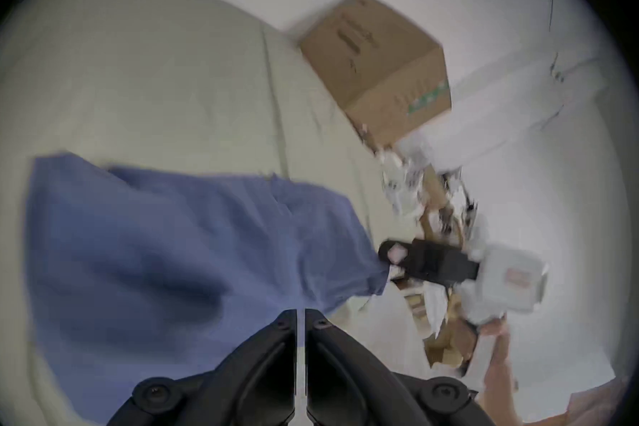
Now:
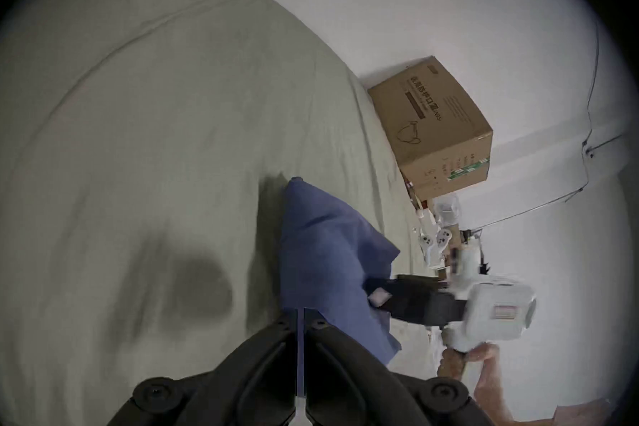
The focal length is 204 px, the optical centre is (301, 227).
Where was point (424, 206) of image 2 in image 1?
[387, 150]
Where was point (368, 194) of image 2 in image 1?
[264, 139]
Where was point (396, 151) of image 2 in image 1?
[336, 95]
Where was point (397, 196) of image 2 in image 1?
[333, 138]
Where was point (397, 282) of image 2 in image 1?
moved
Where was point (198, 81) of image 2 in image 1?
out of view
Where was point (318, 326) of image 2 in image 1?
on the gripper
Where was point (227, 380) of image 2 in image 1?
on the gripper
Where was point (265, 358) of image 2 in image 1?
on the gripper
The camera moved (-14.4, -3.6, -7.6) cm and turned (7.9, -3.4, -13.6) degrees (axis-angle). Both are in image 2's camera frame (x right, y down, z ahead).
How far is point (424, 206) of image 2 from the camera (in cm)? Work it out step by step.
Match in image 1: (387, 150)
Lens distortion: too large to triangulate
Depth: about 119.7 cm
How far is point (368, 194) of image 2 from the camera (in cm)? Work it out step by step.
Match in image 1: (264, 139)
Lens distortion: too large to triangulate
Depth: about 39.0 cm
